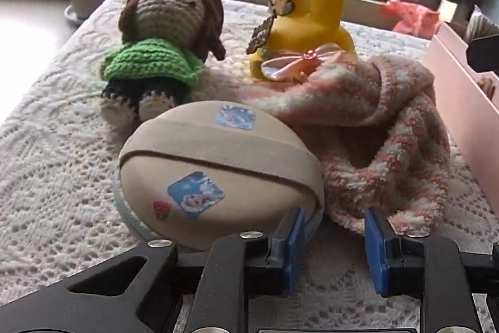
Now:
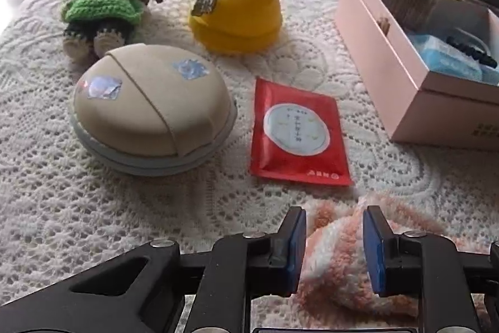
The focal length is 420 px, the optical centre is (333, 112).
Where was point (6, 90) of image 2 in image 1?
[27, 162]
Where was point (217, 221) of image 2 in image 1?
out of view
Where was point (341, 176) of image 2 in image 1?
hidden
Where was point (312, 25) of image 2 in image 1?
hidden
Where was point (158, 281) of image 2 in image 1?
on the gripper
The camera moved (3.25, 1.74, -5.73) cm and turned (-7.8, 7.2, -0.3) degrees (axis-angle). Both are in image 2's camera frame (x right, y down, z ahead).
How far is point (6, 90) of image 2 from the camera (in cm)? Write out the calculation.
In image 1: (27, 162)
Lens distortion: too large to triangulate
Depth by eye ≈ 22.4 cm
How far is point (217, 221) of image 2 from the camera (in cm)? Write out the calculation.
In image 1: out of view, so can't triangulate
Depth by eye ≈ 22.1 cm
